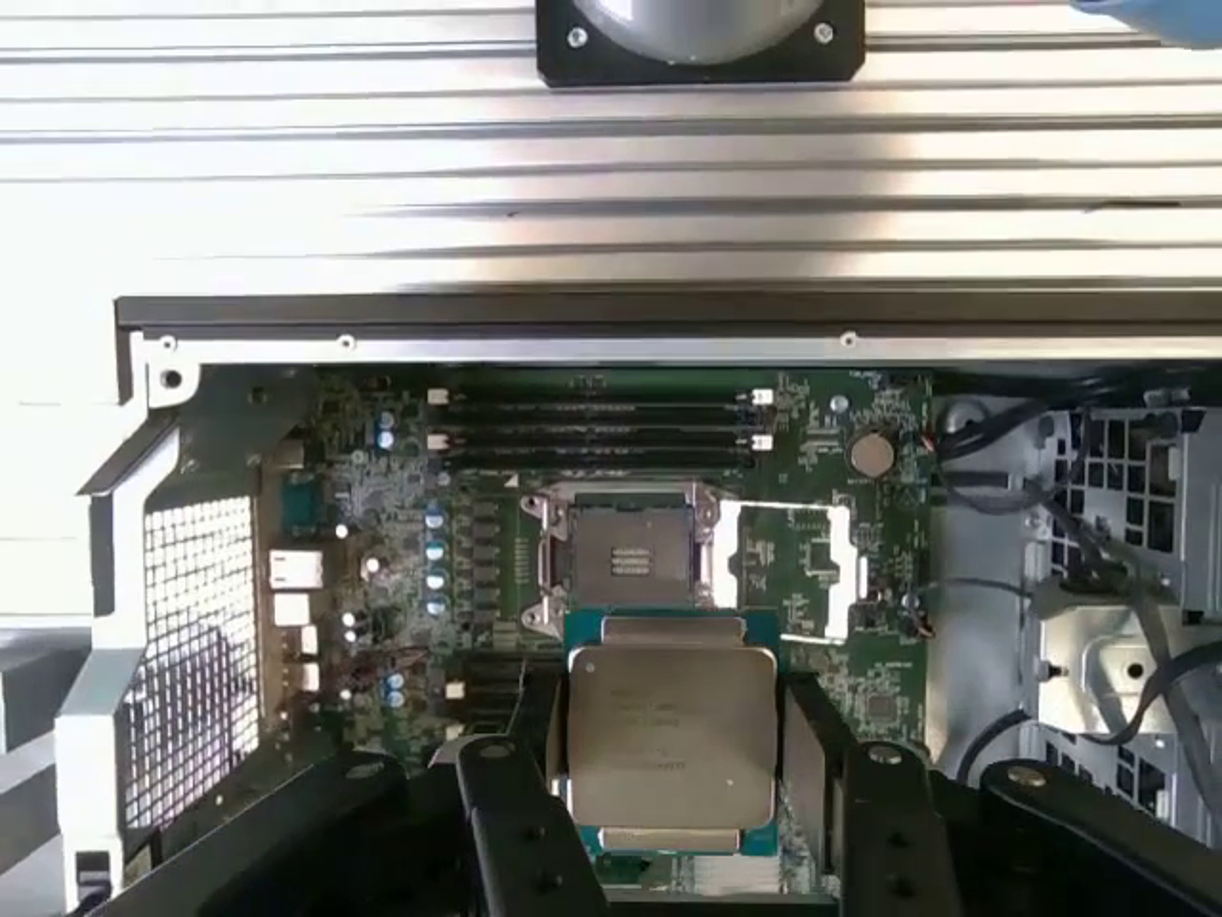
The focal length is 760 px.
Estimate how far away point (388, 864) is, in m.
0.100
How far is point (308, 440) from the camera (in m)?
0.348
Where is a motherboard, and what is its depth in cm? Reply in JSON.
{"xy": [482, 505], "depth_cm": 35.4}
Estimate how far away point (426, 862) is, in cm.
10.4
